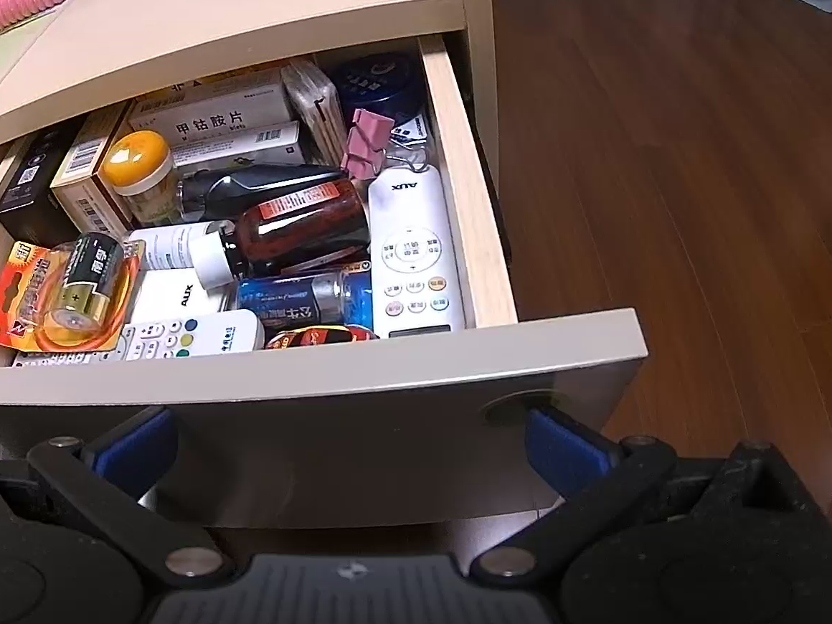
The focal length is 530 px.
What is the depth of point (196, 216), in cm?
31.7
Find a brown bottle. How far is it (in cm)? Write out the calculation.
Location: (309, 229)
Edge pixels: (193, 265), (364, 212)
Size in the image = √((364 - 193)² + (265 - 212)²) = 179 px
Real size ≈ 10.0 cm
Distance = focal length · real size / size in the image = 530 · 10.0 / 179 = 29.6 cm
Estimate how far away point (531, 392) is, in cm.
11.7
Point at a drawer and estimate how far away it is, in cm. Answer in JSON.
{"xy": [404, 429], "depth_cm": 13.0}
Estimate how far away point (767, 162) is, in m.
0.767
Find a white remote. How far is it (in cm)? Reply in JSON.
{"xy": [412, 251], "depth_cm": 29.1}
